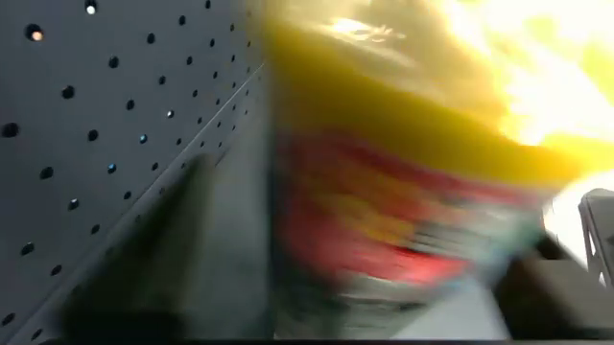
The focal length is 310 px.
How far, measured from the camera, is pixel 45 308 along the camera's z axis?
0.17 metres

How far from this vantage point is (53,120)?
137 mm

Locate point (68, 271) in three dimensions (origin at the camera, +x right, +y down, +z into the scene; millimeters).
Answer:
(-129, 51, 171)

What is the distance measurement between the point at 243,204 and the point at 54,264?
133 mm

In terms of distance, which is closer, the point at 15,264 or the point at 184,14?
the point at 15,264

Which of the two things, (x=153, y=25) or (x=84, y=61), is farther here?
(x=153, y=25)

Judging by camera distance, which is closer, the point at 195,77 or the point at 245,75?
the point at 195,77

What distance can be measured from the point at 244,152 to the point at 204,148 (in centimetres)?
4.5

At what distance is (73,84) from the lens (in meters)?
0.14

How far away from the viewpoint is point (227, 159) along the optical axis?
0.984ft

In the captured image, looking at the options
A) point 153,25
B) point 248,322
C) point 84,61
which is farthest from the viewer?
point 248,322

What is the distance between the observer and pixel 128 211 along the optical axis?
0.20 metres

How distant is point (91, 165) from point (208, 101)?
10.9 cm

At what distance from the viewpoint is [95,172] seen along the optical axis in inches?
6.60

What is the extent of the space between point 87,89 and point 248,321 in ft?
0.54

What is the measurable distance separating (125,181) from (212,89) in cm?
10.1

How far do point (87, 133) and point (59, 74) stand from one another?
0.03 metres

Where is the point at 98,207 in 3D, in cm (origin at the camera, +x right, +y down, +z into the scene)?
(-11.6, 1.6, 17.6)

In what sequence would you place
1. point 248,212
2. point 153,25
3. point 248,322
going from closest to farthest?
point 153,25, point 248,322, point 248,212

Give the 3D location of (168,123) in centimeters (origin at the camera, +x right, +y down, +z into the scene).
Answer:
(-9.3, -3.8, 21.2)

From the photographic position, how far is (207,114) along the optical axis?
0.26 metres

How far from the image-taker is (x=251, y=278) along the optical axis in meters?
0.23

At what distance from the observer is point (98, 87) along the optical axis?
153 millimetres
